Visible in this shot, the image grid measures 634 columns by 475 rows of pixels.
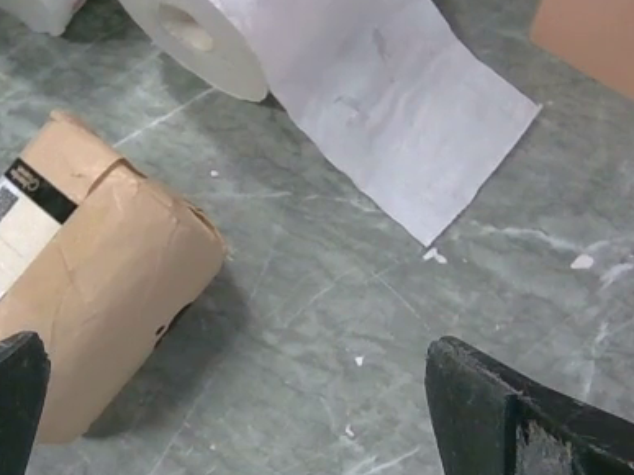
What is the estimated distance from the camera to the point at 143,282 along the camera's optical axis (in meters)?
0.269

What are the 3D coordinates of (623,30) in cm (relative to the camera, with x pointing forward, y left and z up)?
(32.7, -14.6, 9.9)

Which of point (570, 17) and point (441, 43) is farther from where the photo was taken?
point (441, 43)

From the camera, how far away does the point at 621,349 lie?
32.4 cm

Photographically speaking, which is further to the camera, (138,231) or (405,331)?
(405,331)

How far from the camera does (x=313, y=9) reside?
317 millimetres

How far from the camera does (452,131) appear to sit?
364mm

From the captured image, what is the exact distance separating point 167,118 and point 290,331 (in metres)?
0.149

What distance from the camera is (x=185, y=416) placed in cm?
33.1

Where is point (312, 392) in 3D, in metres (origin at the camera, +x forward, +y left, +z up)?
(0.330, 0.003, -0.080)

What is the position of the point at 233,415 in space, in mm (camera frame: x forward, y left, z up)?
(329, 44, -93)

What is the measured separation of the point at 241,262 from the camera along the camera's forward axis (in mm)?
354

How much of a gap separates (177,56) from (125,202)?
155 millimetres

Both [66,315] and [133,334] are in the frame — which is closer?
[66,315]

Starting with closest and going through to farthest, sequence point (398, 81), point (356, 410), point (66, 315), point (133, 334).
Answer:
point (66, 315)
point (133, 334)
point (356, 410)
point (398, 81)

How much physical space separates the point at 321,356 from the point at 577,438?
25.3 cm

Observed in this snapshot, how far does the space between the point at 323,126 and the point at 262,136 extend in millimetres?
39

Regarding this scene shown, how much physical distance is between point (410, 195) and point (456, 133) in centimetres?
4.4

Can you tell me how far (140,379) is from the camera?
33.9 centimetres

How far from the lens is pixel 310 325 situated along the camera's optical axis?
1.115ft

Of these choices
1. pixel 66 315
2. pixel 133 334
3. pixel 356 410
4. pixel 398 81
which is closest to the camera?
pixel 66 315

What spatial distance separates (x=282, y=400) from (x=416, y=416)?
0.223 feet

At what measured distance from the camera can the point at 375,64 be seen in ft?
1.180
